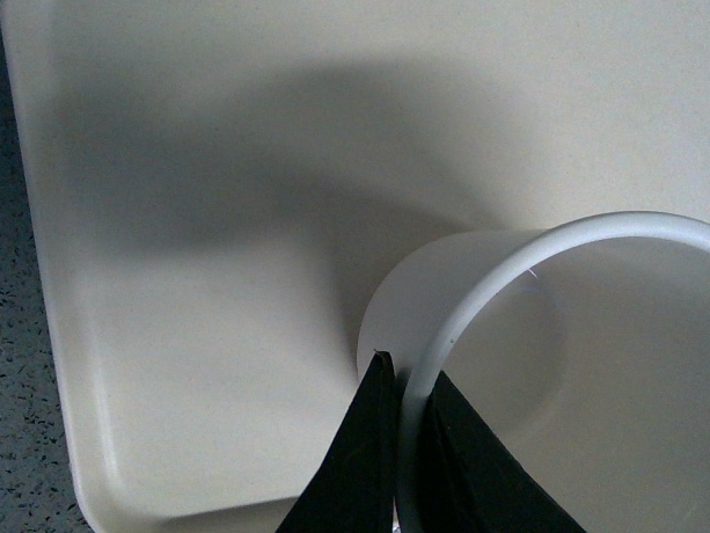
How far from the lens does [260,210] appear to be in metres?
0.16

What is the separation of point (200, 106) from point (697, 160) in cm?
19.3

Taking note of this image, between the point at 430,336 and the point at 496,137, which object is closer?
the point at 430,336

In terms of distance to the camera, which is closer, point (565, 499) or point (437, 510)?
point (437, 510)

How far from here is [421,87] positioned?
0.556 ft

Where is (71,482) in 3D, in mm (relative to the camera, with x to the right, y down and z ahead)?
(-94, 72, 152)

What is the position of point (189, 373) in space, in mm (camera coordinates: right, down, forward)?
(-56, 36, 156)

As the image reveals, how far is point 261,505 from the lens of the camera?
158 mm

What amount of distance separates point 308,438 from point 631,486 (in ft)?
0.33

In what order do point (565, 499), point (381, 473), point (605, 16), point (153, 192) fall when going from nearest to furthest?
point (381, 473), point (565, 499), point (153, 192), point (605, 16)

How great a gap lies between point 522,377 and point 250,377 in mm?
100

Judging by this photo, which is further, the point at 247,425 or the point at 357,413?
the point at 247,425

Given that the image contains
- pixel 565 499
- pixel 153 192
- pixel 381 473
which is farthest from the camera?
pixel 153 192

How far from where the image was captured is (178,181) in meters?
0.16

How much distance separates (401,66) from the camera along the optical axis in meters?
0.17

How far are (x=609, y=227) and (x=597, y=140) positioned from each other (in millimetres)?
119

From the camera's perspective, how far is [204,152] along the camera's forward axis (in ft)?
0.52

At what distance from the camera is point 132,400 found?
15.4 cm

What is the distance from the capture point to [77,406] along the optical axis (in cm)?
15.0

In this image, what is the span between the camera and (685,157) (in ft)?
0.60

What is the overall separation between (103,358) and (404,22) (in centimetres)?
15.8

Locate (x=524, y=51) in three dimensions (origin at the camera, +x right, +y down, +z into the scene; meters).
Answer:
(0.064, -0.082, 0.176)
